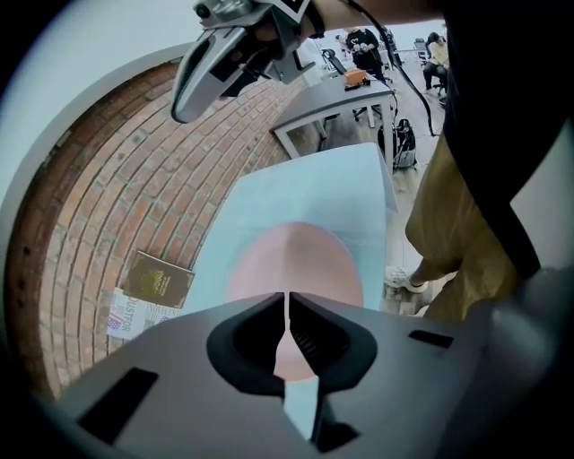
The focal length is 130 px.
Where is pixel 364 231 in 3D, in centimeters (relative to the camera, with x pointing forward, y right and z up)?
(23.4, 14.7, -0.7)

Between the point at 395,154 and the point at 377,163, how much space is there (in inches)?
43.18

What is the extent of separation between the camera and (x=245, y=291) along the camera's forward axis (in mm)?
287

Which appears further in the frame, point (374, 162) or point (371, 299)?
point (374, 162)

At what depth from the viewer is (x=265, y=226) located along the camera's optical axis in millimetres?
383

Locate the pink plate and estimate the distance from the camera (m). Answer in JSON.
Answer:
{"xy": [296, 261], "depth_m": 0.261}

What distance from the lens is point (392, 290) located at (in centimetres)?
70.9

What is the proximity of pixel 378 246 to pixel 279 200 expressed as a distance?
0.29 m

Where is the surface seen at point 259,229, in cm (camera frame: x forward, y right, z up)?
(39.2, -7.6, -0.2)

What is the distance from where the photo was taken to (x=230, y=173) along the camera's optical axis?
0.67 metres

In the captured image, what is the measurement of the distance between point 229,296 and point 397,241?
1.09 m

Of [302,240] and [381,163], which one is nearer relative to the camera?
[302,240]

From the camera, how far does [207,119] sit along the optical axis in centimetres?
53.4

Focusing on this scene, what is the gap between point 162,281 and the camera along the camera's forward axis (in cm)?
37.3

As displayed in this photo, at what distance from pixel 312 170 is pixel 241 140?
599 millimetres

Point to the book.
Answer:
(159, 281)

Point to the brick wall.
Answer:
(100, 189)

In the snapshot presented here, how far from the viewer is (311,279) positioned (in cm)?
23.3

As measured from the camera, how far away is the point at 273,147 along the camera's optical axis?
95.6 cm

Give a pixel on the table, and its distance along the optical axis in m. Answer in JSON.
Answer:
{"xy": [359, 180], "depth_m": 0.290}

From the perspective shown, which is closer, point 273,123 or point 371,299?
point 371,299
